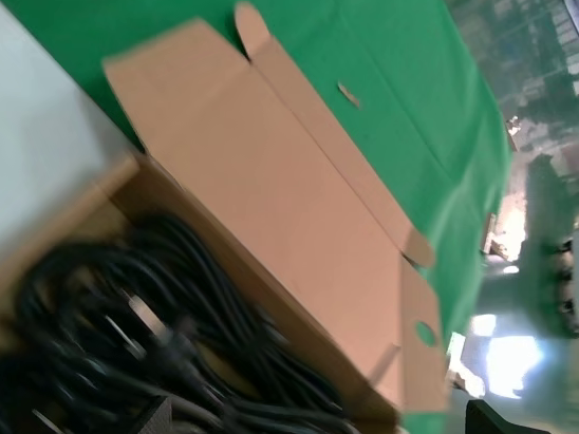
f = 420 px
In this picture, how far from the camera is the point at (286,336), in mm?

Estimated at 252 mm.

i need the depth for the point at (502,308)
Give it in mm.

Depth: 2418 mm.

quick check: the point at (400,420) or the point at (552,337) closer to cam?

That would be the point at (400,420).

